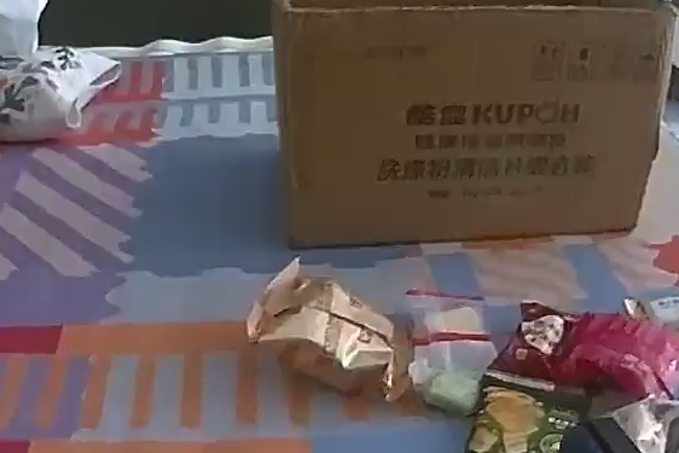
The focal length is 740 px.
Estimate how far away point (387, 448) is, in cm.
30.4
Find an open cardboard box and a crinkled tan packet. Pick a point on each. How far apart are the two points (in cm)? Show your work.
Open cardboard box: pixel (469, 105), depth ≈ 38.9 cm
Crinkled tan packet: pixel (334, 338), depth ≈ 32.3 cm
Difference across the image ≈ 14.0 cm
Depth difference = 38.9 - 32.3 = 6.6 cm
Distance = sqrt(difference across the image^2 + depth difference^2) = sqrt(14.0^2 + 6.6^2) = 15.5 cm
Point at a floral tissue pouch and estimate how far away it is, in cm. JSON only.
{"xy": [1, 99], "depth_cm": 58.7}
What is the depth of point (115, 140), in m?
0.601
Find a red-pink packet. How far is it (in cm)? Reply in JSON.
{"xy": [603, 350], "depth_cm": 30.7}
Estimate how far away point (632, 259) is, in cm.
40.9
